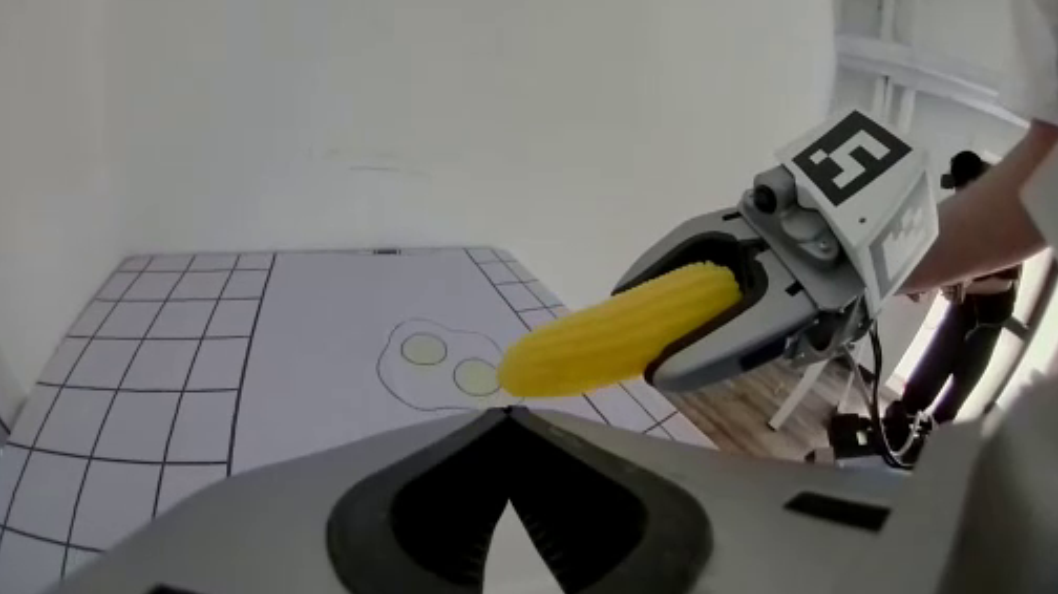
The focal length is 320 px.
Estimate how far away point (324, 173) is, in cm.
39.7
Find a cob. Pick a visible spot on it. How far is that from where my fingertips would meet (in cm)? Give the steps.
Where the fingertips would meet: at (518, 404), depth ≈ 11.0 cm
Cob: at (618, 332), depth ≈ 15.8 cm
Forward = object depth - fingertip depth = 15.8 - 11.0 = 4.8 cm
Right of the fingertips ≈ 5.6 cm
Down from the fingertips ≈ -1.5 cm
Straight-line distance = √(forward² + right² + down²) = √(4.8² + 5.6² + (-1.5)²) = 7.5 cm
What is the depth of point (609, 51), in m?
0.50
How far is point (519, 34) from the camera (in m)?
0.43
